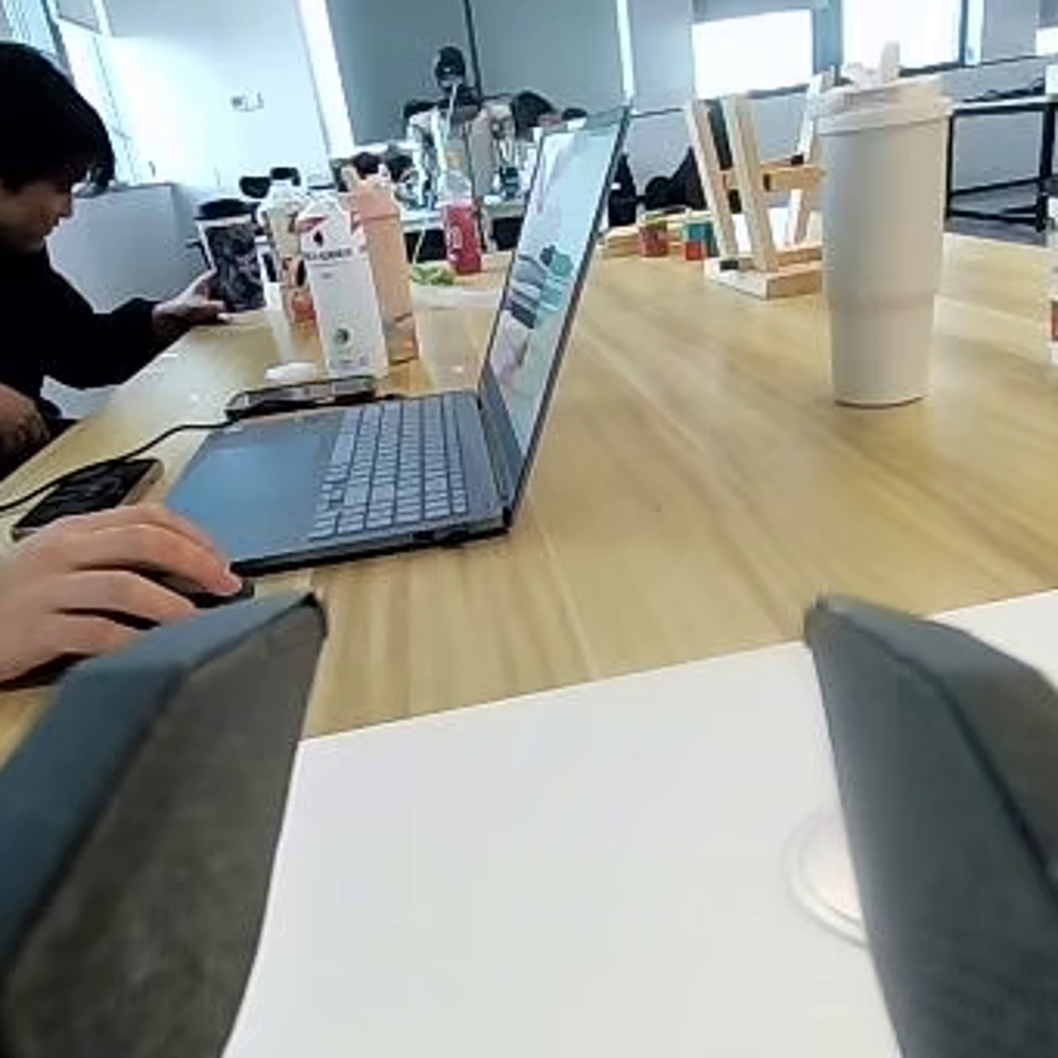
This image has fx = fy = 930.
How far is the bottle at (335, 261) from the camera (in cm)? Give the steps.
True size: about 16.6 cm
Edges: (322, 194), (358, 373)
Size in the image = sqrt((358 - 322)^2 + (373 - 194)^2) = 183 px
Depth = focal length * true size / size in the image = 930 * 16.6 / 183 = 84.4 cm
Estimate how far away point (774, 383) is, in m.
0.705
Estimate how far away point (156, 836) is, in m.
0.066
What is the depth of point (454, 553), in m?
0.516
